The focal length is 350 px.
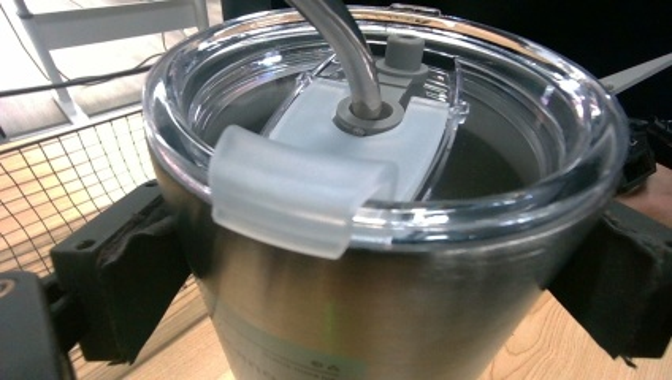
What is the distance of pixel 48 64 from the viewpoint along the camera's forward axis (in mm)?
1467

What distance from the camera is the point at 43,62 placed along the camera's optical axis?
1.457m

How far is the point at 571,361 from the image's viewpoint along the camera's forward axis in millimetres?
247

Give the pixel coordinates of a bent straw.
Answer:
(341, 48)

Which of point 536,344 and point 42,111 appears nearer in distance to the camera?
point 536,344

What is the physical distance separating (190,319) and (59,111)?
173.1cm

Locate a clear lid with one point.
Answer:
(381, 151)

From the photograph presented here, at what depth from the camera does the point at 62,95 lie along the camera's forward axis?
155.0 cm

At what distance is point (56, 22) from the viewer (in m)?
1.414

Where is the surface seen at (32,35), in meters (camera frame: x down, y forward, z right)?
(-0.626, 1.383, -1.228)

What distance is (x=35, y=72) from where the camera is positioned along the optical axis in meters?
1.653

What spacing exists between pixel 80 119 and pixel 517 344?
1.724m

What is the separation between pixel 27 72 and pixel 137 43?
1.661 feet

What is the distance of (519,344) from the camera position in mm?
255

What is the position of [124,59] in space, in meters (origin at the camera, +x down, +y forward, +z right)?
(-0.698, 1.817, -1.127)

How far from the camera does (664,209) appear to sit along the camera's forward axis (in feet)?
0.896

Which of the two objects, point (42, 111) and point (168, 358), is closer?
point (168, 358)

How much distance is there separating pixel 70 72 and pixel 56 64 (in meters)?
0.063
